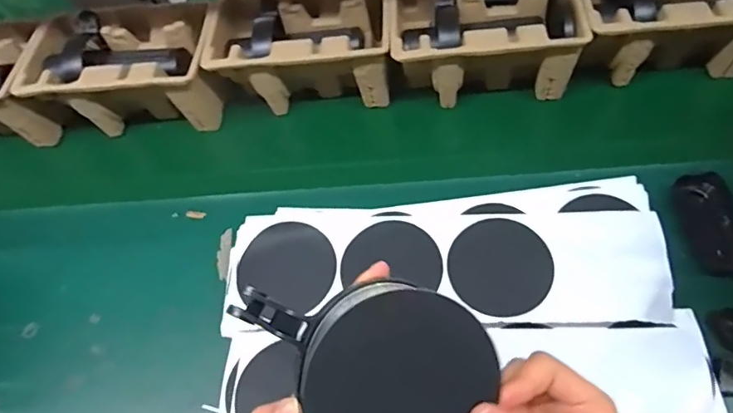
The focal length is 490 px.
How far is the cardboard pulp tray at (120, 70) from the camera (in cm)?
64.1
